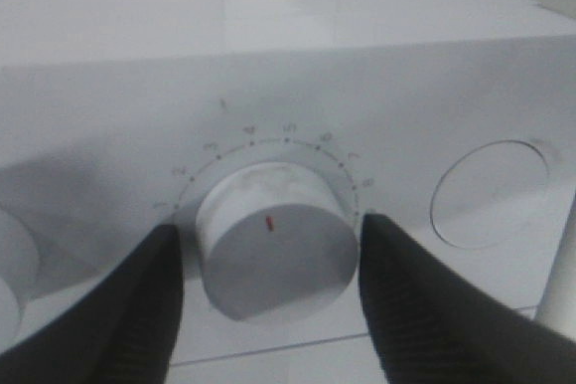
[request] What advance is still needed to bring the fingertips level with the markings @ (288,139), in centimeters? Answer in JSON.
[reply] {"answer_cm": 0.8}
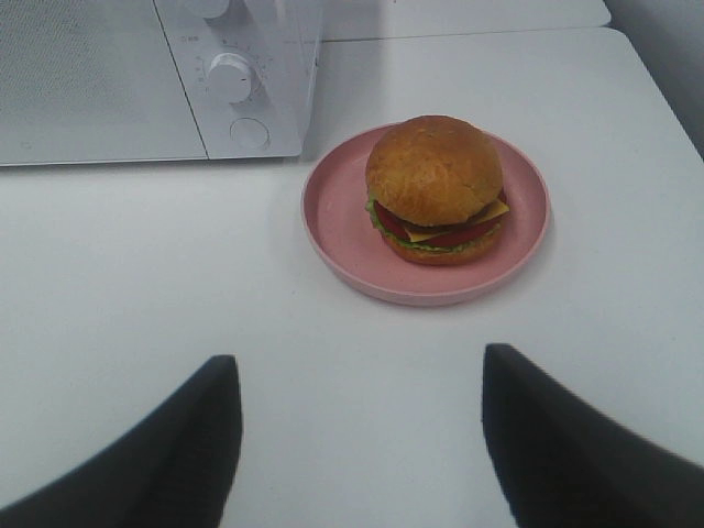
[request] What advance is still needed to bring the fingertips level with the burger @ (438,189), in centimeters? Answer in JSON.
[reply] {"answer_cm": 27.1}
